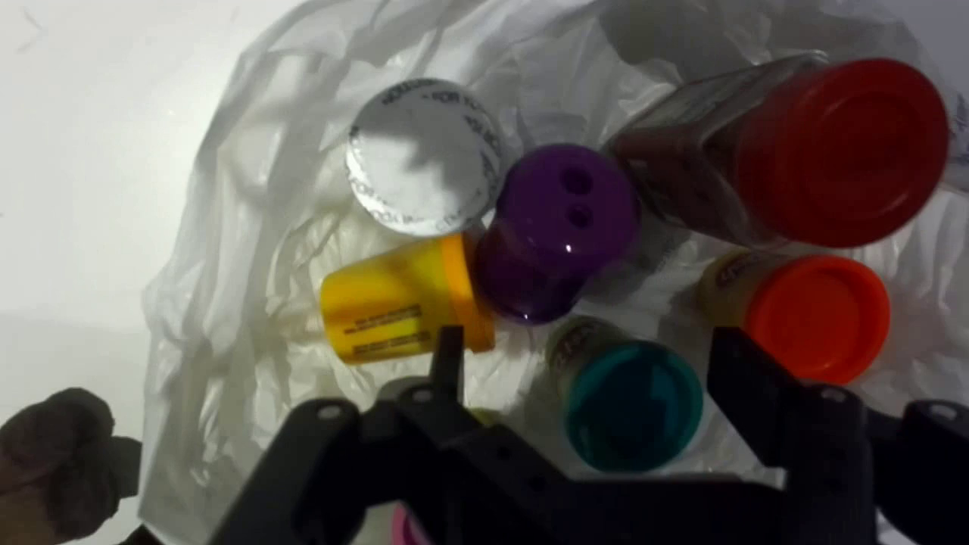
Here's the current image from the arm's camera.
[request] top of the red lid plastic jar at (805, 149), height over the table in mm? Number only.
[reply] 109
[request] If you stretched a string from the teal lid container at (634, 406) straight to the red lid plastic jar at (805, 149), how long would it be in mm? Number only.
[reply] 104
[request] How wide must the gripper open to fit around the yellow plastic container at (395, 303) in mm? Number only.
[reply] 36
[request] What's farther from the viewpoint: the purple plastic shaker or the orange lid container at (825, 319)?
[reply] orange lid container
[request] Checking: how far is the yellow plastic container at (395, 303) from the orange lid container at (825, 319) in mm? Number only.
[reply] 152
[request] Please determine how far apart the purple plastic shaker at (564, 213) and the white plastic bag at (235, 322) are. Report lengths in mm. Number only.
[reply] 120
